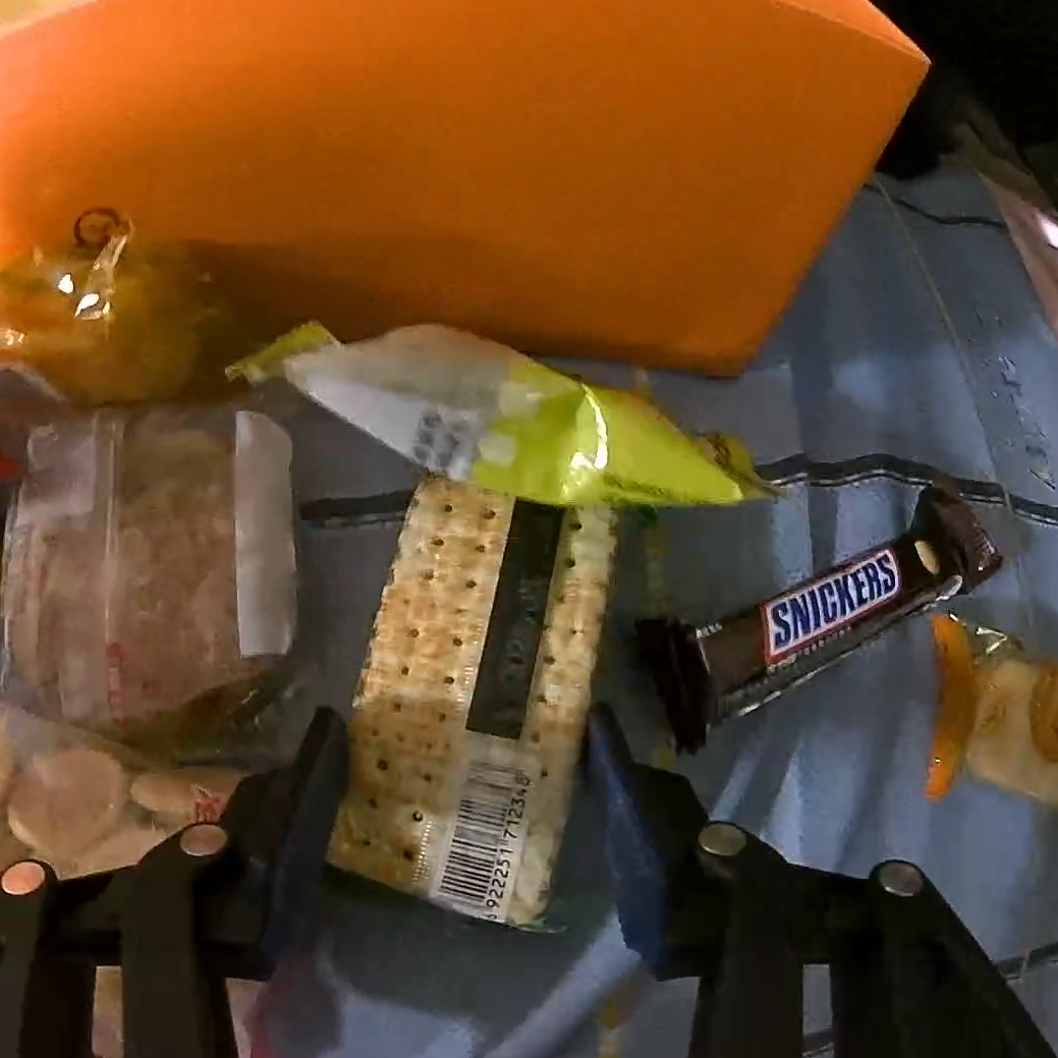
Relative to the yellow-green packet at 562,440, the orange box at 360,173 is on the left in the image.
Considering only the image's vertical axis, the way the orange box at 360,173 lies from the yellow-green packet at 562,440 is up.
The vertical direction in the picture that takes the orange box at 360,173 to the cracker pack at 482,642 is down.
